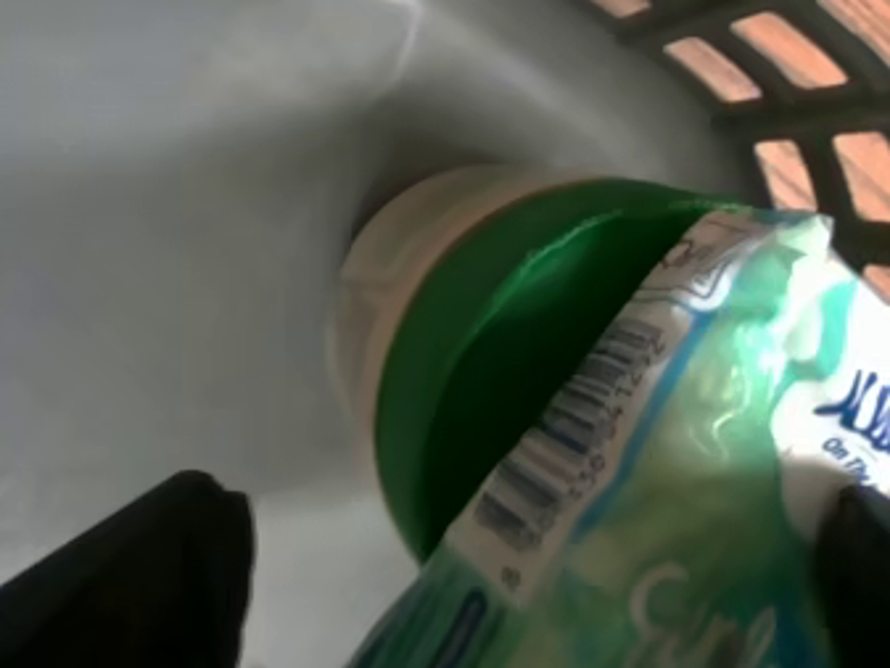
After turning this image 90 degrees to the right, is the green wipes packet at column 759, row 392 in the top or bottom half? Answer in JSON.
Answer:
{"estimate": "bottom"}
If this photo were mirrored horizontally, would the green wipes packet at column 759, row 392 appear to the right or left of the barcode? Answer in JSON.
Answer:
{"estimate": "left"}
